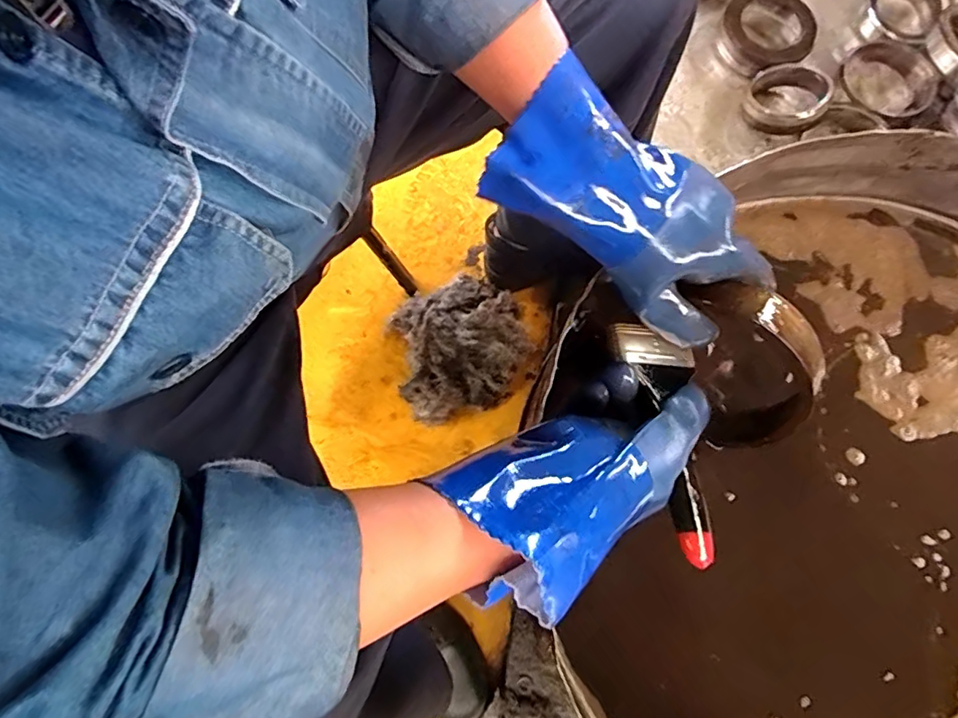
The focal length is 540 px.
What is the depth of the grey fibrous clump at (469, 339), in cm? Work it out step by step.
Opposite edges: (399, 391), (532, 343)
Real size ≈ 20.0 cm
Apparent size = √((532 − 399)² + (391 − 343)²) = 141 px
Distance = focal length × real size / apparent size = 540 × 20.0 / 141 = 76.6 cm
